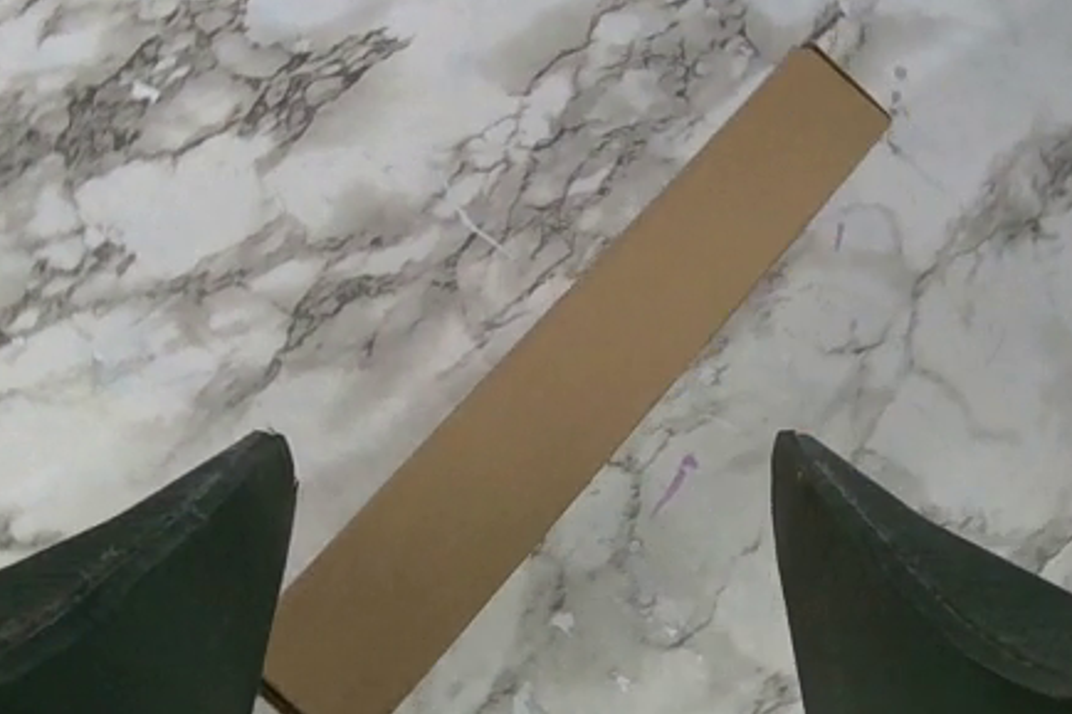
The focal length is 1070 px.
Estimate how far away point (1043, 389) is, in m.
0.430
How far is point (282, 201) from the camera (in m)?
0.357
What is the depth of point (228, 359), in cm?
33.9
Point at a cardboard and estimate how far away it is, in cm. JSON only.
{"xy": [376, 606], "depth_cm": 20.8}
